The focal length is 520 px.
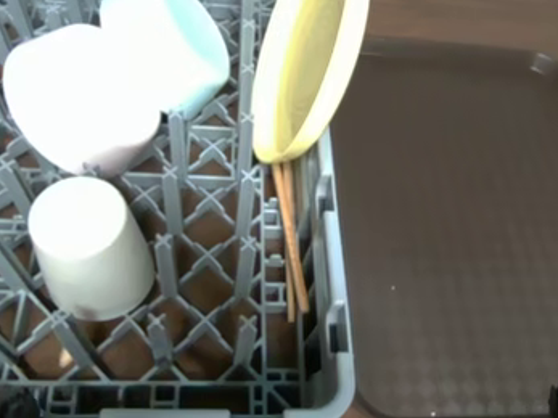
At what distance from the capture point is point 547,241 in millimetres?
470

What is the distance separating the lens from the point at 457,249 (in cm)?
45.5

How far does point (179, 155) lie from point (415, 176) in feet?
0.727

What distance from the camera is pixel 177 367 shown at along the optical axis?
369mm

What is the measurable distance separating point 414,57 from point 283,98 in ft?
0.668

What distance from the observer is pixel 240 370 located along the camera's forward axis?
36.7 centimetres

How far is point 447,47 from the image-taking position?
58.0 cm

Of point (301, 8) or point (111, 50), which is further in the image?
point (301, 8)

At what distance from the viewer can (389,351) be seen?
1.306 feet

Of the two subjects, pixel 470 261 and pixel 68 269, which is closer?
pixel 68 269

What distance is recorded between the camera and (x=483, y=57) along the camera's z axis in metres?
0.585

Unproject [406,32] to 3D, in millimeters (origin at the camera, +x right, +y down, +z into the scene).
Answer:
(147, -203, 607)

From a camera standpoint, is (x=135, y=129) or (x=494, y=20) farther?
(x=494, y=20)

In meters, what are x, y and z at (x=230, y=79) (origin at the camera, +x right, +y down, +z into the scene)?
(-0.047, -0.125, 0.512)

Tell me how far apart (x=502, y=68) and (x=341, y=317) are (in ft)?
1.360

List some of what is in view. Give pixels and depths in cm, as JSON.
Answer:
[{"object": "chopsticks", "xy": [291, 241], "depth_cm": 41.0}]

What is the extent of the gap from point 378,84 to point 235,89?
15.2cm

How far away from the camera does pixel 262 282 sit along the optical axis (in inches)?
15.87
